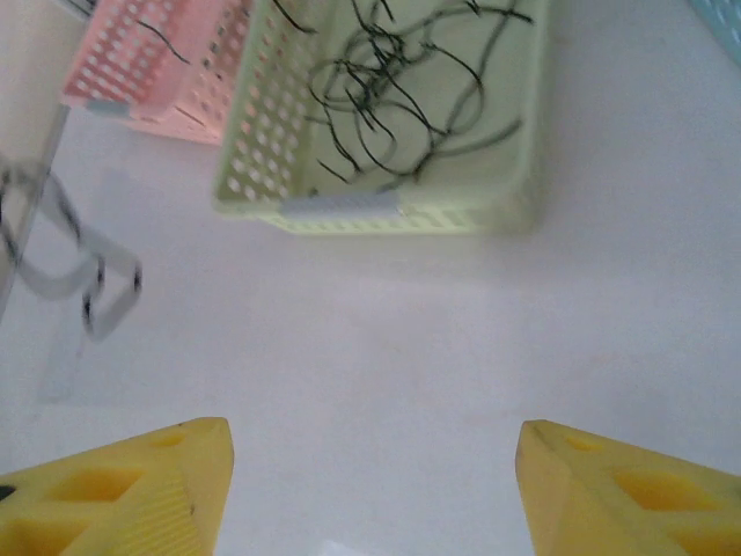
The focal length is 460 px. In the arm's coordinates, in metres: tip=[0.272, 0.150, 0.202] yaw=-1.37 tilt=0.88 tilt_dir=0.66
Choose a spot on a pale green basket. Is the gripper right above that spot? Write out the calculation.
Pale green basket: pixel (271, 180)
Spot straight below the gripper: (532, 427)
Error right in the picture ~ -0.169 m
Error up in the picture ~ 0.178 m
Picture right, in the arm's axes = (cos(yaw), sin(yaw)) = (cos(-1.37), sin(-1.37)) = (0.199, -0.980)
Picture up, in the arm's axes = (-sin(yaw), cos(yaw)) = (0.980, 0.199)
Move = error right * picture right + error up * picture up = -0.169 * (0.199, -0.980) + 0.178 * (0.980, 0.199) = (0.141, 0.201) m
New position = tip + move = (0.272, 0.150) + (0.141, 0.201) = (0.413, 0.351) m
Length of the move = sqrt(0.141**2 + 0.201**2) = 0.246 m
Lined up (within 0.02 m)? 0.246 >= 0.02, so no
